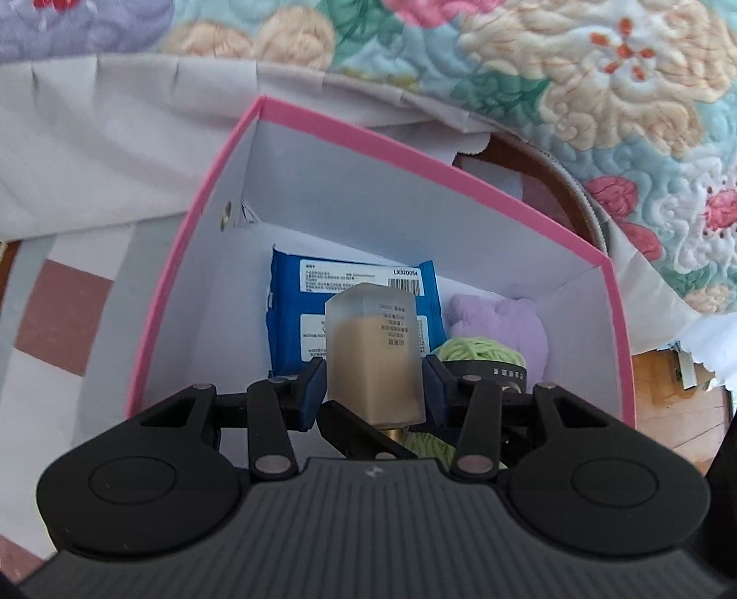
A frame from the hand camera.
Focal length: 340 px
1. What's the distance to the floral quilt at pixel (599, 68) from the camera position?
About 130mm
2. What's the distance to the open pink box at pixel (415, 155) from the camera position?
About 178mm
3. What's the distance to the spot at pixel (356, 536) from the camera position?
About 44mm
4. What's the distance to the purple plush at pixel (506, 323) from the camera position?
About 257mm
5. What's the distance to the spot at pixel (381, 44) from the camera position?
About 173mm
